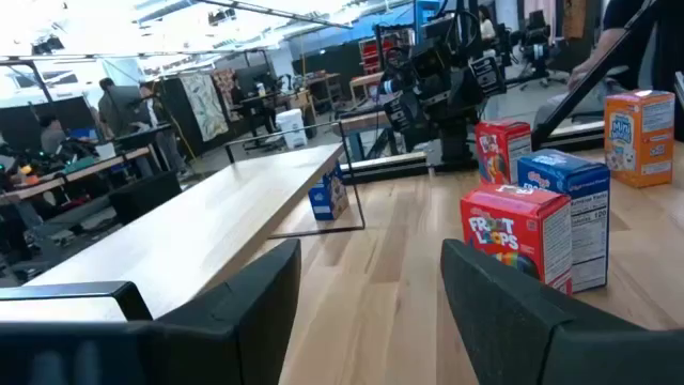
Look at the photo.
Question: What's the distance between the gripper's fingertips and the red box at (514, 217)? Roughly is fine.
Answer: The distance from the fingertips to the red box at (514, 217) is 19 cm.

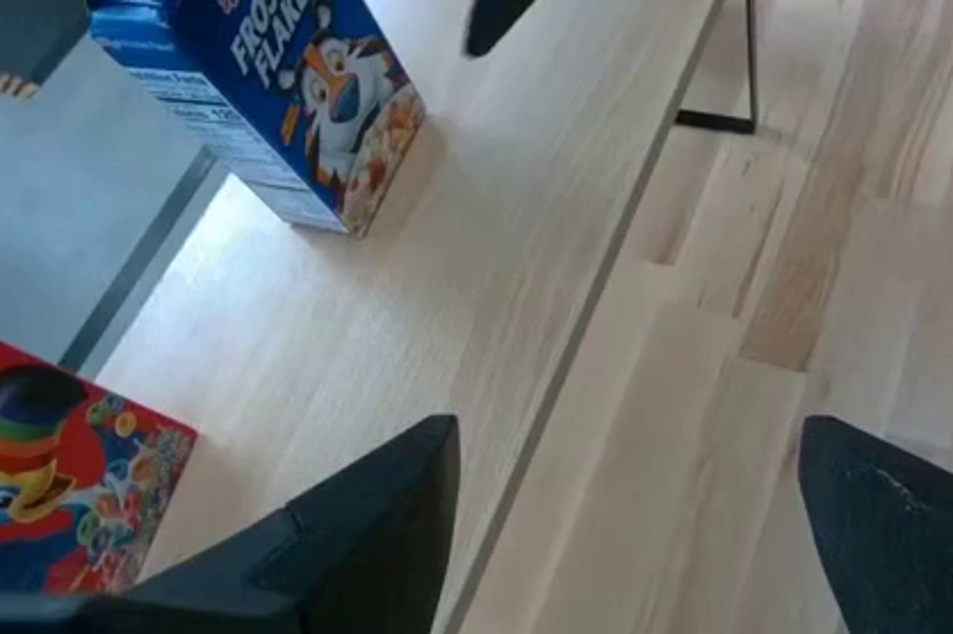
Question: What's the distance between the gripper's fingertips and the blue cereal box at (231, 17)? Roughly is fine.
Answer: The distance from the fingertips to the blue cereal box at (231, 17) is 20 cm.

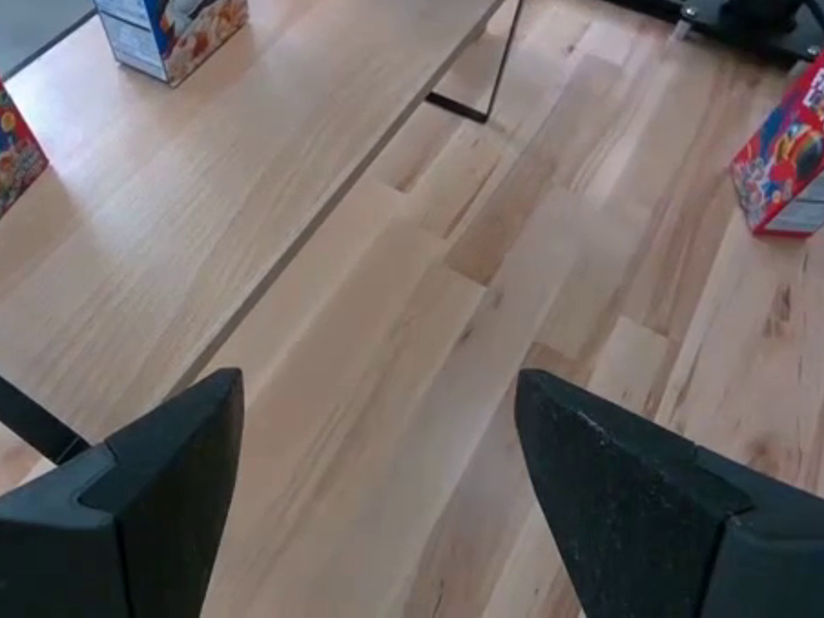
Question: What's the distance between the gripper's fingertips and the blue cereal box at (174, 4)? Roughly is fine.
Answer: The distance from the fingertips to the blue cereal box at (174, 4) is 26 cm.

